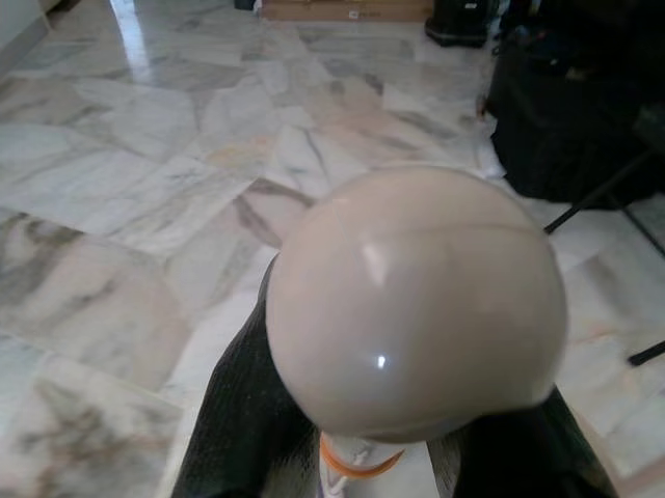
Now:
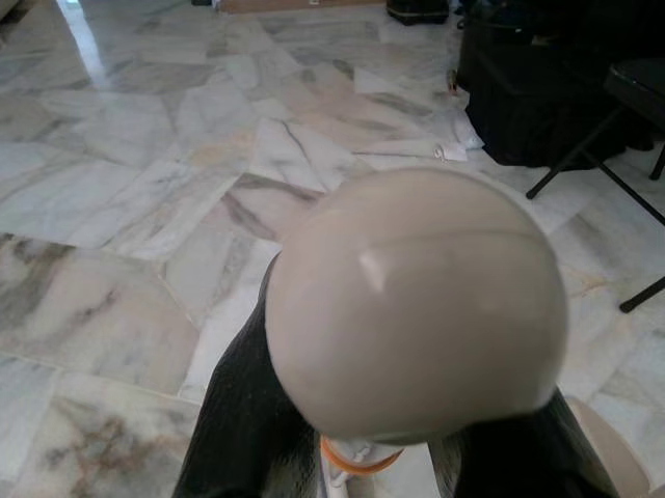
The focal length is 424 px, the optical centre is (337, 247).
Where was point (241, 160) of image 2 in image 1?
[258, 164]
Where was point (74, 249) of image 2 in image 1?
[82, 235]
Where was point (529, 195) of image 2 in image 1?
[546, 230]
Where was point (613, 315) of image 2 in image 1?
[620, 367]
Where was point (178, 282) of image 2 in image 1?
[177, 279]
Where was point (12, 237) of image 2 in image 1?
[26, 216]
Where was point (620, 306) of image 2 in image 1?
[629, 359]
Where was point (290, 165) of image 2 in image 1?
[306, 174]
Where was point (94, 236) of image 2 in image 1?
[104, 223]
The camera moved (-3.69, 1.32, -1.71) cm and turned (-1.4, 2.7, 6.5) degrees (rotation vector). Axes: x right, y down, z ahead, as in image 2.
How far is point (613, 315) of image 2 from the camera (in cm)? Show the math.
In image 1: (620, 367)
Lens distortion: small
Corrected for the turn = (620, 367) rotated by (1.4, -2.7, -6.5) degrees = (601, 322)
Parallax in x = 601 - 613 = -12 px
Pixels from centre = 601 - 337 = 264 px
Depth = (focal length · move right - pixels from centre · move ahead) / parallax = (424 · (-3.69) - 264 · (-1.71)) / (-12) = (-1564.56 - (-451.44)) / (-12) = -1113.12 / (-12) = 92.8 cm
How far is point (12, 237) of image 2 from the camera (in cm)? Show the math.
In image 1: (26, 216)
Lens distortion: small
Corrected for the turn = (26, 216) rotated by (1.4, -2.7, -6.5) degrees = (-8, 242)
Parallax in x = -8 - 12 = -20 px
Pixels from centre = -8 - 337 = -345 px
Depth = (focal length · move right - pixels from centre · move ahead) / parallax = (424 · (-3.69) - (-345) · (-1.71)) / (-20) = (-1564.56 - 589.95) / (-20) = -2154.51 / (-20) = 107.7 cm
